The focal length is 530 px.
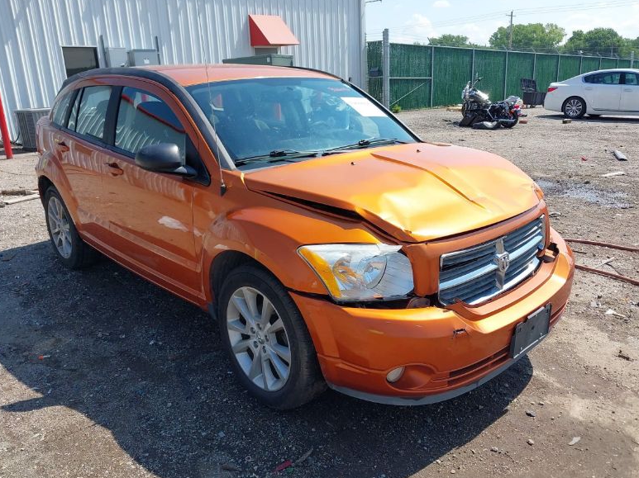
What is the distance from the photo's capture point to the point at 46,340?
381cm

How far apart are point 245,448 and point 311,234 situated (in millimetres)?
1142

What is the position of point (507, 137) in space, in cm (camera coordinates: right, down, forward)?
(491, -266, 1386)

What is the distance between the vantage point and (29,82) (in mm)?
12901

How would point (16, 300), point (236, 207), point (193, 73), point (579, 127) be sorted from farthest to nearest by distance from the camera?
point (579, 127)
point (16, 300)
point (193, 73)
point (236, 207)

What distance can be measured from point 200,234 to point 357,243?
1140 mm

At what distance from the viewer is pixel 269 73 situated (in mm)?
3854

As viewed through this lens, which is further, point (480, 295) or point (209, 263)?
point (209, 263)

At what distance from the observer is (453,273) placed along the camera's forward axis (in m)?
2.49

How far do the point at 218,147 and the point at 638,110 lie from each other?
18.0 meters

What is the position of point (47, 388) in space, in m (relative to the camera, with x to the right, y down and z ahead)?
(-1.65, 0.91, 3.23)

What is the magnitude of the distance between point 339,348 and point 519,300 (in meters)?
0.99

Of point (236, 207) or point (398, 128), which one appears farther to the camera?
point (398, 128)

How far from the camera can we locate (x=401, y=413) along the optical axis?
9.59 ft

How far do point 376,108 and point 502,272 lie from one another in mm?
1981

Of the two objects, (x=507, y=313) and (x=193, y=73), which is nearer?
(x=507, y=313)

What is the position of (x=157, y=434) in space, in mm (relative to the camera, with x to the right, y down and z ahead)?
(-848, 1026, 2788)

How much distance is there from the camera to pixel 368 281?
2387mm

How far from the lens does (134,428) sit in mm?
2844

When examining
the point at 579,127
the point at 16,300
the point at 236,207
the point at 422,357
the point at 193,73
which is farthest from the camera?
the point at 579,127

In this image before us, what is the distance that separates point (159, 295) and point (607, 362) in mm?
3388

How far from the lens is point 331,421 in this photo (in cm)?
286

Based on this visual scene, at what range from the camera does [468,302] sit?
100 inches
